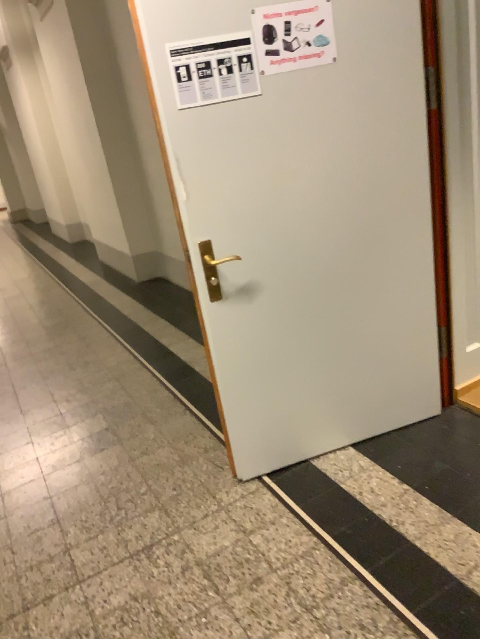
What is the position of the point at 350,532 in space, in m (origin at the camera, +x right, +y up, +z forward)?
(0.41, -0.80, 1.95)

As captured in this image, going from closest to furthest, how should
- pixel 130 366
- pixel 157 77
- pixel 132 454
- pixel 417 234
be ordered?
pixel 157 77 → pixel 417 234 → pixel 132 454 → pixel 130 366

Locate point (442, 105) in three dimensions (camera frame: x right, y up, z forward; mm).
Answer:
(836, 854, 2195)

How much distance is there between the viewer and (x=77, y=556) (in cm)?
209

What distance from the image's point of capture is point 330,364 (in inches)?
90.2

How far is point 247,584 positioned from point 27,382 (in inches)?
99.5

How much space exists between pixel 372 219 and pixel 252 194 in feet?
1.70

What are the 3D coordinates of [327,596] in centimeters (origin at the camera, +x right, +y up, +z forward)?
(28, -91, 172)

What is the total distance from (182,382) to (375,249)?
1.59 meters

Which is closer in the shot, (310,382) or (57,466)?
(310,382)

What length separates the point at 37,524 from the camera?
90.9 inches

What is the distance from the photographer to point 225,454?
2453 mm

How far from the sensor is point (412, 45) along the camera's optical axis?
2012 mm

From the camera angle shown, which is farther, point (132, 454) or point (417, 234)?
point (132, 454)

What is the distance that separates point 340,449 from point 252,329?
0.73 metres

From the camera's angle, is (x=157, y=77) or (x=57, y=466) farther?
(x=57, y=466)

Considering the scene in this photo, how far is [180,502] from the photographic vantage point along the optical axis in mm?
2285

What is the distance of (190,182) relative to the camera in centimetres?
191

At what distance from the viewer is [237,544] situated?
2.00 m

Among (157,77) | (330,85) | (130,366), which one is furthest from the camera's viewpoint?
(130,366)

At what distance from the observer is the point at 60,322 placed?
16.2 ft

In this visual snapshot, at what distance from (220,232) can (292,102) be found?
531 mm

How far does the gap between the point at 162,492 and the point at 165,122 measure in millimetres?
1548
